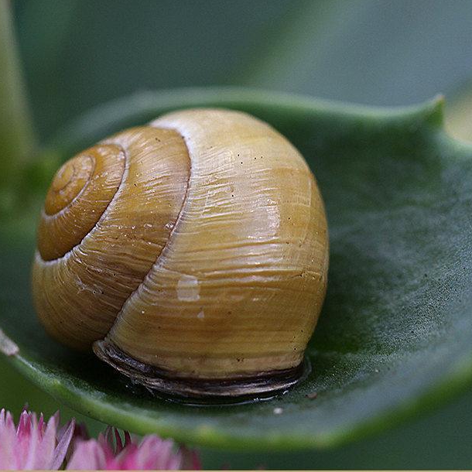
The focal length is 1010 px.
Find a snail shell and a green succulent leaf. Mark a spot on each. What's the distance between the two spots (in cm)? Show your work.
Snail shell: pixel (187, 255), depth ≈ 6.8 cm
Green succulent leaf: pixel (386, 278), depth ≈ 7.3 cm
Offset in the image plane ≈ 1.4 cm
Depth offset = 7.3 − 6.8 = 0.5 cm
Total distance = √(offset in the image plane² + depth offset²) = √(1.4² + 0.5²) = 1.5 cm
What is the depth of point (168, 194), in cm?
7.0
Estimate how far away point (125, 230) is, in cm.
7.0
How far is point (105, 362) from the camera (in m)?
0.072
